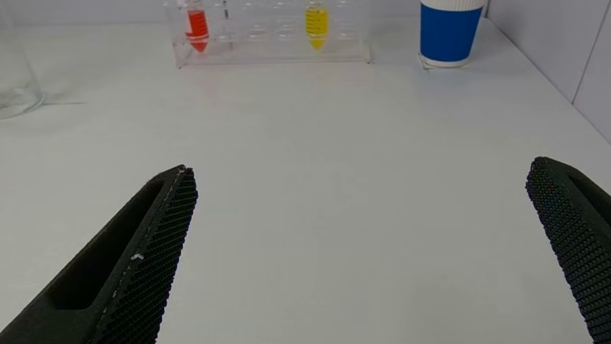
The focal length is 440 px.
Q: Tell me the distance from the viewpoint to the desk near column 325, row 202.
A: Somewhere near 32.9 centimeters.
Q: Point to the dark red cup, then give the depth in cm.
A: I can't tell, because I don't see any dark red cup.
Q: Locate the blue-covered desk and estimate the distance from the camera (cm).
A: I can't find the blue-covered desk in this picture.
